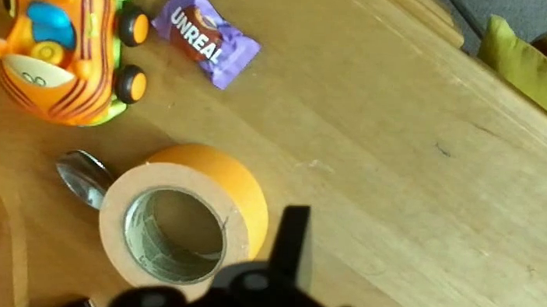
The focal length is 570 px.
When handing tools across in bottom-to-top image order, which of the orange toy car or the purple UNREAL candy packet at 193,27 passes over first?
The orange toy car

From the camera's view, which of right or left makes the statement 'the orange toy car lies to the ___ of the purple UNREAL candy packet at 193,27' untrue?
Right

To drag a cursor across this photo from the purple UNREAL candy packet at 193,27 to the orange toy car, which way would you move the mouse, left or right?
Left

